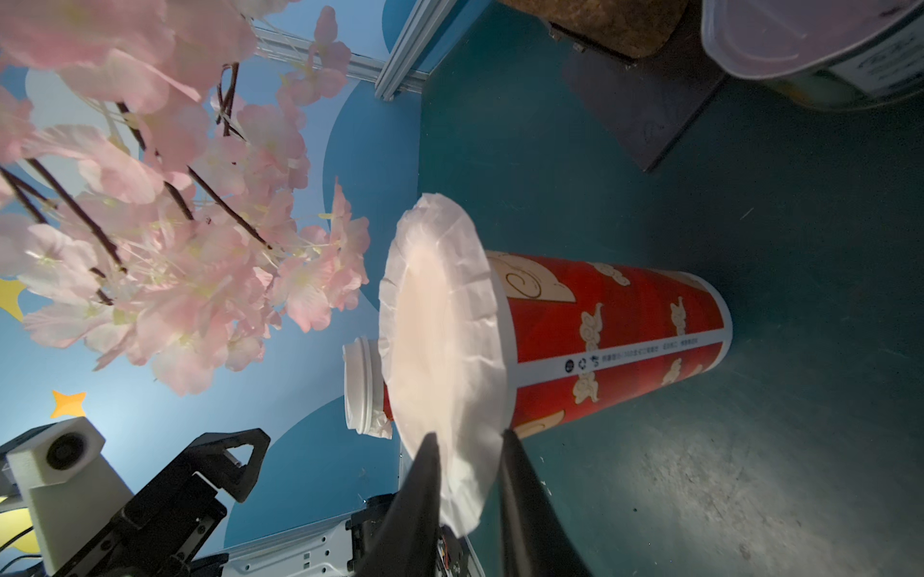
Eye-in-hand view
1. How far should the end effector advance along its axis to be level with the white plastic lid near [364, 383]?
About 0.166 m.
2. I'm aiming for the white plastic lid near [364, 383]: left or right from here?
Pretty sure it's left.
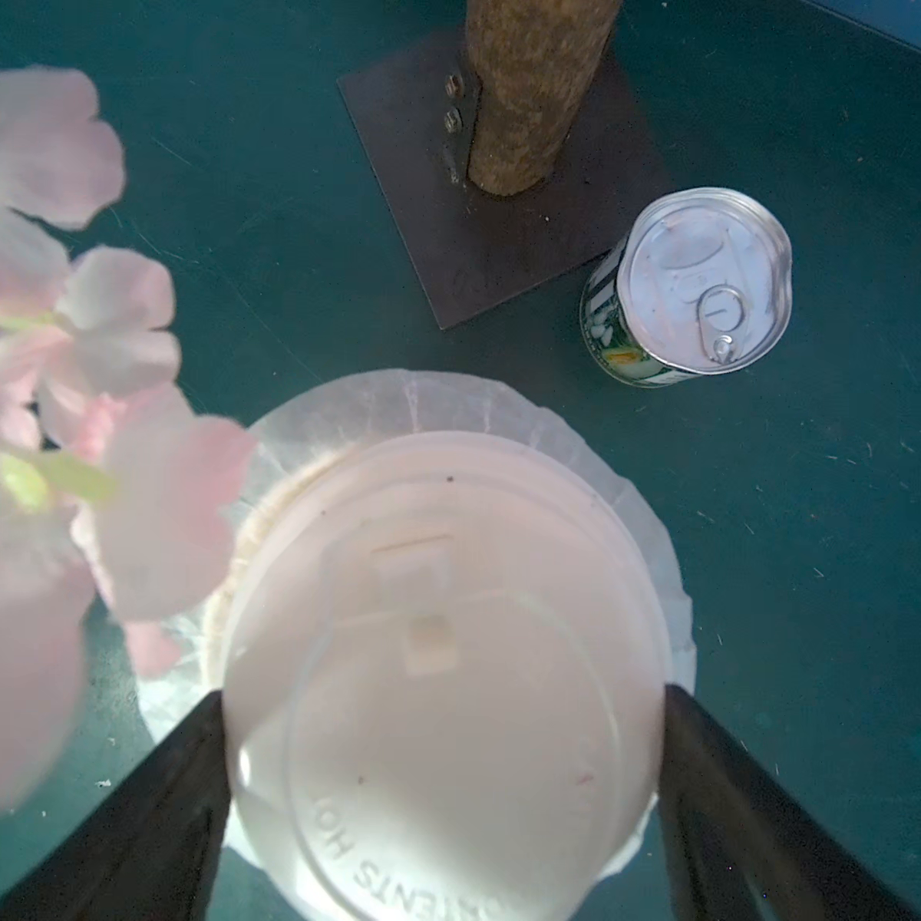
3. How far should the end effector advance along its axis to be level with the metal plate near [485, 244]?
About 0.237 m.
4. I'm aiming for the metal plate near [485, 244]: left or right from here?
Pretty sure it's right.
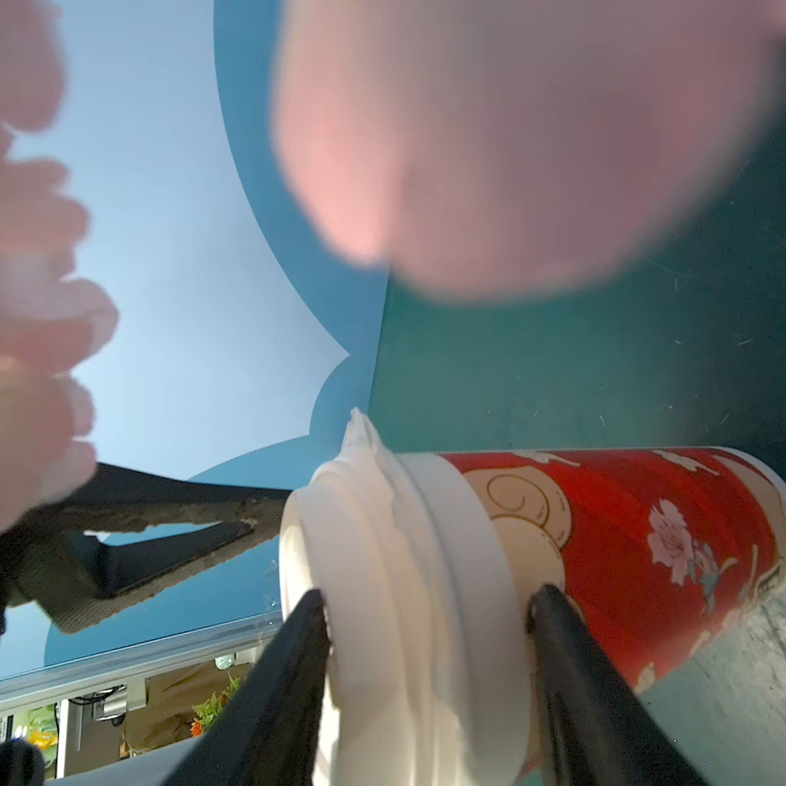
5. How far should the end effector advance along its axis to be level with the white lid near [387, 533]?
About 0.005 m.
